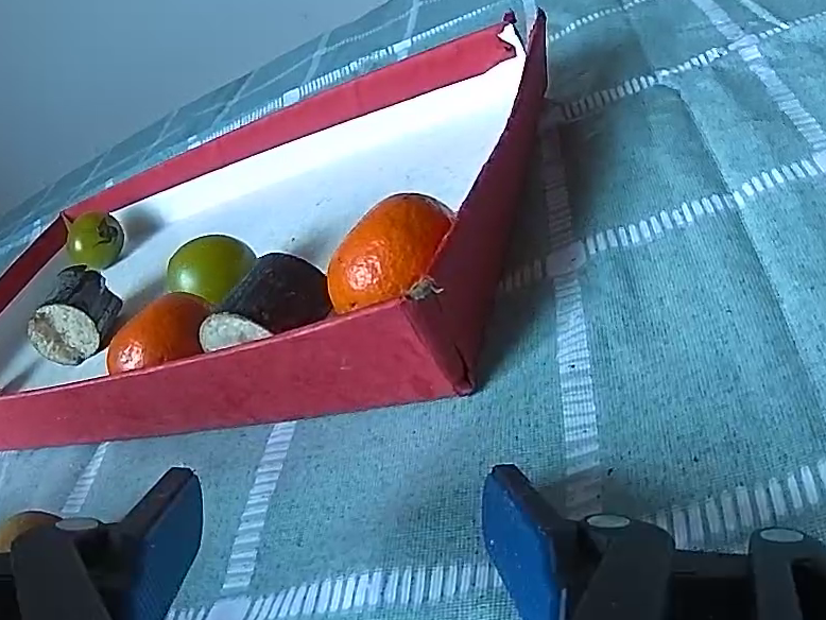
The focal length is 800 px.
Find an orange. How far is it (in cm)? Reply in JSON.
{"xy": [390, 246], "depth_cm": 22.1}
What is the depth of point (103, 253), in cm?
44.4
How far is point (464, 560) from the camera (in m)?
0.164
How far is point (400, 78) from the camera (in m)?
0.363
